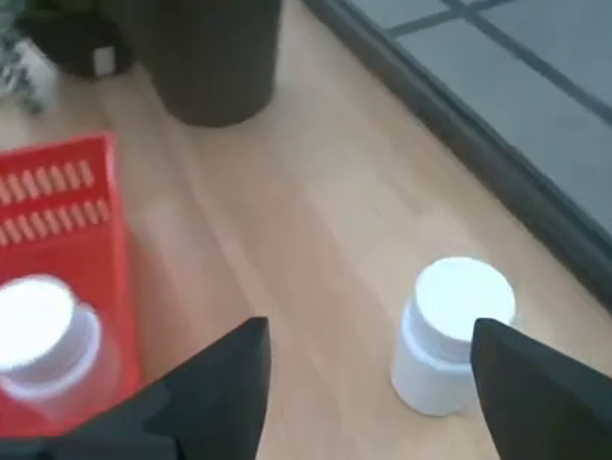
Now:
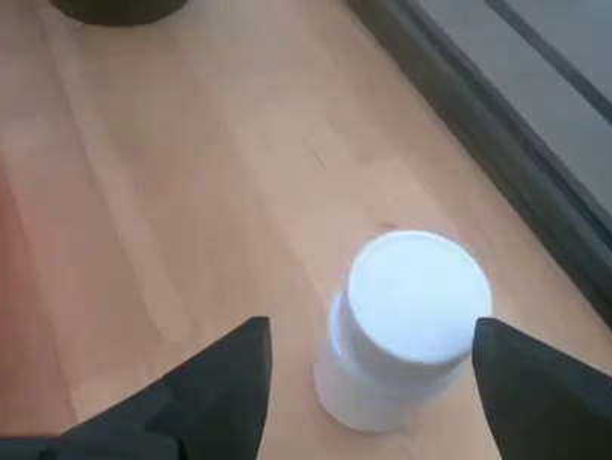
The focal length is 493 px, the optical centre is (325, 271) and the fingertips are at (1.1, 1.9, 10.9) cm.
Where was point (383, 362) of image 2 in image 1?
[446, 348]
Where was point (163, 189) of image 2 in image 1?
[264, 243]
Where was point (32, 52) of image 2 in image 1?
[159, 151]
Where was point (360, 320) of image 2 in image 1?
[427, 318]
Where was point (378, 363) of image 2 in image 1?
[442, 352]
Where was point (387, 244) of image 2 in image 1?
[441, 268]
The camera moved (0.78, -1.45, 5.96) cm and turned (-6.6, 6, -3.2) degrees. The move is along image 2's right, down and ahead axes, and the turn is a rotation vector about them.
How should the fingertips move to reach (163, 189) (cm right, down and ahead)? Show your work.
In image 1: (264, 243)
Lens distortion: small
Without the rotation = (264, 243) rotated by (6.6, -6, 3.2) degrees = (213, 179)
Parallax in x = 213 − 163 = 50 px
Pixels from centre = 213 − 325 = -112 px
Depth = (focal length × move right − pixels from centre × move ahead) ÷ parallax = (493 × 0.78 − (-112) × 5.96) ÷ 50 = (384.54 − (-667.52)) ÷ 50 = 1052.06 ÷ 50 = 21.0 cm
Right of the camera = (x − centre x) × depth ÷ focal length = (163 − 325) × 21.0 ÷ 493 = -6.9 cm
Down from the camera = (y − centre y) × depth ÷ focal length = (189 − 271) × 21.0 ÷ 493 = -3.5 cm
From the fingertips = (right, down, depth) − fingertips = (-6.9, -3.5, 21.0) − (1.1, 1.9, 10.9) = (-8.0, -5.4, 10.1) cm
Between the fingers? no
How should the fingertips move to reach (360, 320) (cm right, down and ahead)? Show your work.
In image 1: (427, 318)
Lens distortion: small
Without the rotation = (427, 318) rotated by (6.6, -6, 3.2) degrees = (373, 265)
Parallax in y = 265 − 320 = -55 px
Pixels from centre = 265 − 271 = -6 px
Depth = (focal length × move down − pixels from centre × move ahead) ÷ parallax = (493 × (-1.45) − (-6) × 5.96) ÷ (-55) = (-714.85 − (-35.76)) ÷ (-55) = -679.09 ÷ (-55) = 12.3 cm
Right of the camera = (x − centre x) × depth ÷ focal length = (360 − 325) × 12.3 ÷ 493 = 0.9 cm
Down from the camera = (y − centre y) × depth ÷ focal length = (320 − 271) × 12.3 ÷ 493 = 1.2 cm
From the fingertips = (right, down, depth) − fingertips = (0.9, 1.2, 12.3) − (1.1, 1.9, 10.9) = (-0.2, -0.7, 1.4) cm
Between the fingers? no
